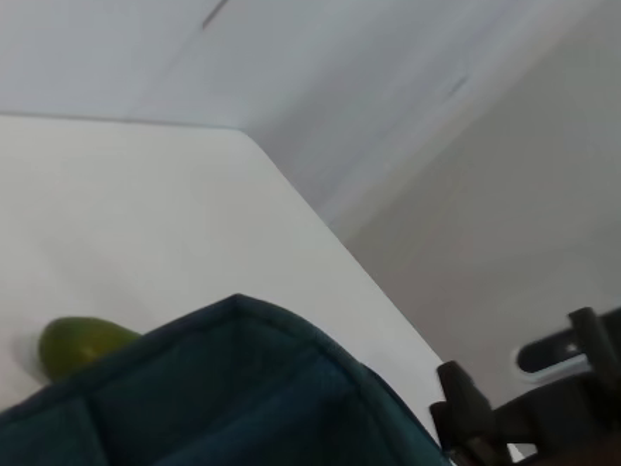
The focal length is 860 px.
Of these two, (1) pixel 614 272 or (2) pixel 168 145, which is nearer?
(2) pixel 168 145

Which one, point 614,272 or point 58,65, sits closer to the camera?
point 58,65

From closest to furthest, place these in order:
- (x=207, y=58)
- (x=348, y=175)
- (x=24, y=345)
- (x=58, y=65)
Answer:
(x=24, y=345)
(x=58, y=65)
(x=207, y=58)
(x=348, y=175)

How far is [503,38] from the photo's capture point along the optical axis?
129.5 centimetres

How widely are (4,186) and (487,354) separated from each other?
1.367 m

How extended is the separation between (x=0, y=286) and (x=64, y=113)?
0.660 feet

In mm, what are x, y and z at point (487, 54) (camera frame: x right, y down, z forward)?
(264, -267, 1301)

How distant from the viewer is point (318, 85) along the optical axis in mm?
927

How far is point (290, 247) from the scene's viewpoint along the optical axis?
0.785 meters

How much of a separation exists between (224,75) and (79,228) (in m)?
0.250

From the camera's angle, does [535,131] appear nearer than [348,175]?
No

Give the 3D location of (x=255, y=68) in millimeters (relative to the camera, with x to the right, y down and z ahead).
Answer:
(-50, -150, 782)

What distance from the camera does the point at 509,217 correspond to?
5.550 feet

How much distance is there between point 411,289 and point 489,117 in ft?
1.244

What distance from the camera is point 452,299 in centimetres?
175.4

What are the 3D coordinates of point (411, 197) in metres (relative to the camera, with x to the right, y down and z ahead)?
(0.204, -0.071, 1.738)

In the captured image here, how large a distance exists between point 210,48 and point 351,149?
54.8cm

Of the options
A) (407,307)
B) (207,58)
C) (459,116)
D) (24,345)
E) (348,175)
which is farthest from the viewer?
(407,307)

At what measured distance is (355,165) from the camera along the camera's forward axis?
131.9cm

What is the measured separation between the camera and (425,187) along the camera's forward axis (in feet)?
5.665

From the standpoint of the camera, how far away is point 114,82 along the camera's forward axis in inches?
25.11

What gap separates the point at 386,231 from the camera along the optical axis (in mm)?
1767

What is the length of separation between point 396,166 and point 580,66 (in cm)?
39.7
